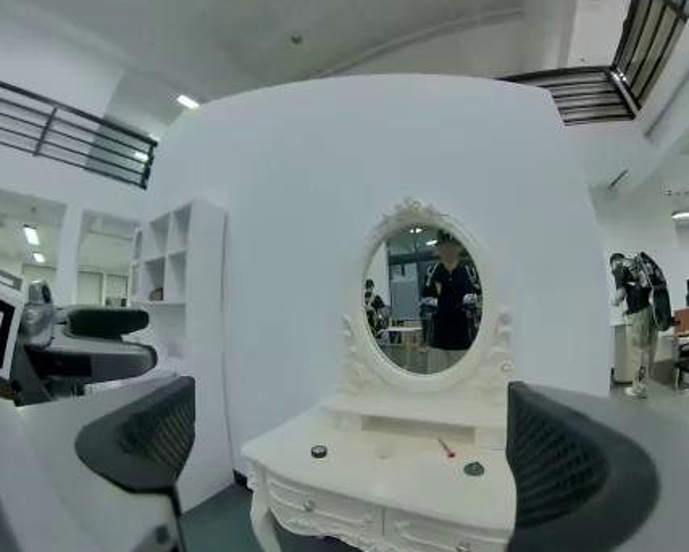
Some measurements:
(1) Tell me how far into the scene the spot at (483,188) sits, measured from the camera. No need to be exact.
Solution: Approx. 83 centimeters
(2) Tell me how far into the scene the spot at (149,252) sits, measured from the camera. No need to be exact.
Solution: Approx. 159 centimeters
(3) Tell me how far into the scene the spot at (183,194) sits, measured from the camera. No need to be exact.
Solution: Approx. 199 centimeters
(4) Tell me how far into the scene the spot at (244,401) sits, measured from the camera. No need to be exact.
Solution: Approx. 135 centimeters
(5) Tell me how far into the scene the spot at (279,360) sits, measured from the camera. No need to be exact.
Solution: Approx. 124 centimeters
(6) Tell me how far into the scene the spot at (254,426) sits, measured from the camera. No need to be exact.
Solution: Approx. 131 centimeters
